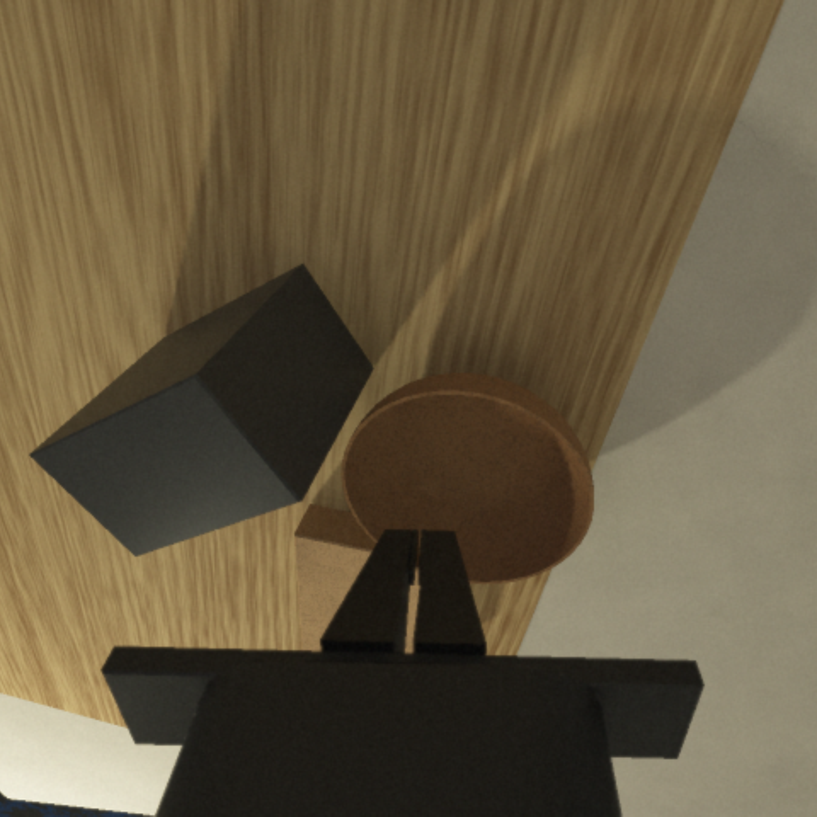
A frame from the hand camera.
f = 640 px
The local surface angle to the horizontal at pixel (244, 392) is 90 degrees.
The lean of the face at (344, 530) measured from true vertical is 0 degrees.
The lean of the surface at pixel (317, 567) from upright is 90 degrees.
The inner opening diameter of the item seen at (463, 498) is 9cm.
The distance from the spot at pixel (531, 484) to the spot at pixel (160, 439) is 15cm.
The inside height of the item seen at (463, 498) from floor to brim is 3cm.
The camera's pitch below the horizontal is 52 degrees.
